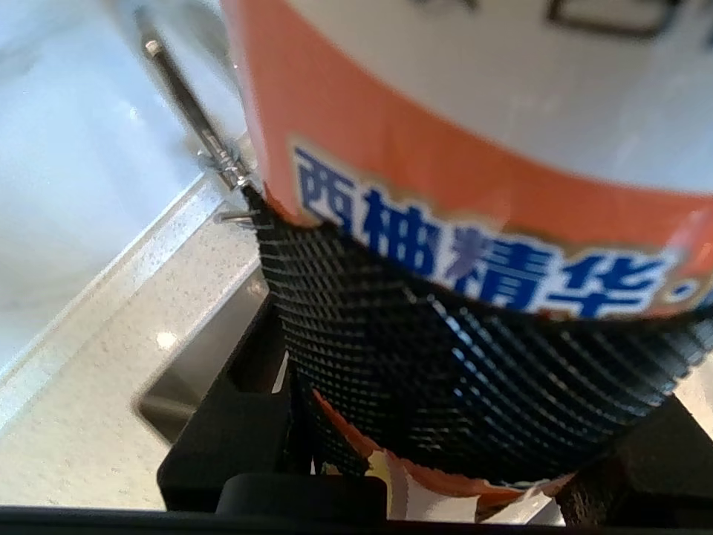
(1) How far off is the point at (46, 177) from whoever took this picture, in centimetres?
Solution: That's 44 cm.
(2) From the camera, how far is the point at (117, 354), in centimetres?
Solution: I'd say 57 cm.
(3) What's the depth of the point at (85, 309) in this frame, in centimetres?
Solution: About 54 cm from the camera.
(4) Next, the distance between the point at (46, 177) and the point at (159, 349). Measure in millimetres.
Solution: It comes to 220 mm.
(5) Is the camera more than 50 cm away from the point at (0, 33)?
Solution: No.
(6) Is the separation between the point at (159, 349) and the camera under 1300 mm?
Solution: Yes.
